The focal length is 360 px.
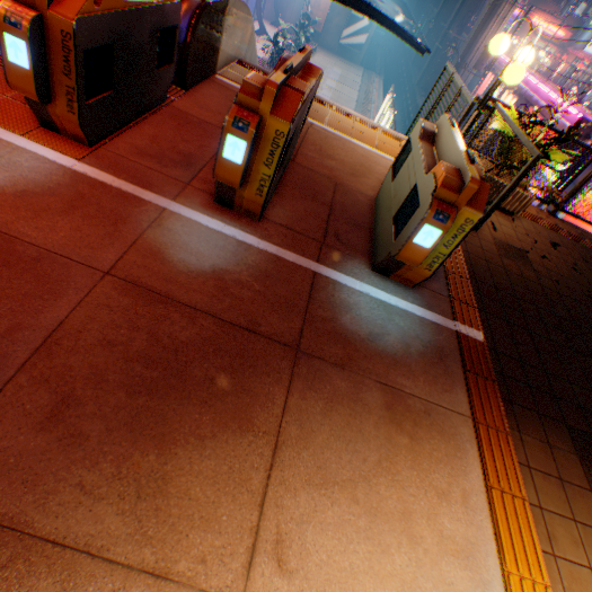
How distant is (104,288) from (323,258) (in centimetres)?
200

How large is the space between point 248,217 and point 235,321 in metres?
1.38

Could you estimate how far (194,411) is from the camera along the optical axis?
211 cm

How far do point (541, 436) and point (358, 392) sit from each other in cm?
172

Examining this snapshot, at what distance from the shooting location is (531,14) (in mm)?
54548

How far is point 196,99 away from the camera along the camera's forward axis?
16.8ft

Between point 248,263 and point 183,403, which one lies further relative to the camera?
point 248,263

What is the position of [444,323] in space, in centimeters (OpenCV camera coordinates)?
(149, 28, 365)

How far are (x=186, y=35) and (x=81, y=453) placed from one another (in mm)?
5055

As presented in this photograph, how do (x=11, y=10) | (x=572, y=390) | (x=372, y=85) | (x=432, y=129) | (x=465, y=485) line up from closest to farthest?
(x=465, y=485) < (x=11, y=10) < (x=572, y=390) < (x=432, y=129) < (x=372, y=85)

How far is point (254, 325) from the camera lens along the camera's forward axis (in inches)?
107

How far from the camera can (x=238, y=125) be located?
9.21ft

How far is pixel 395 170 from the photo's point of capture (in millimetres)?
4671

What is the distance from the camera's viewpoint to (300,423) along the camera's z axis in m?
2.31

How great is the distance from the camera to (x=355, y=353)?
291cm

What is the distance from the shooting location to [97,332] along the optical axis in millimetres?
2226

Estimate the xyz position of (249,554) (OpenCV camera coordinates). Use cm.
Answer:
(-23, 127, 172)

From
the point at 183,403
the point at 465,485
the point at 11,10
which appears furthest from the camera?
the point at 11,10

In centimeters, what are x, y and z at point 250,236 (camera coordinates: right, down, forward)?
(-44, -56, 346)

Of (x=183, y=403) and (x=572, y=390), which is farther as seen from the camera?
(x=572, y=390)

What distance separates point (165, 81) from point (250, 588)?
5.04 metres

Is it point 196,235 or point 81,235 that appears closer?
point 81,235

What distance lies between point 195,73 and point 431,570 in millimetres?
6069
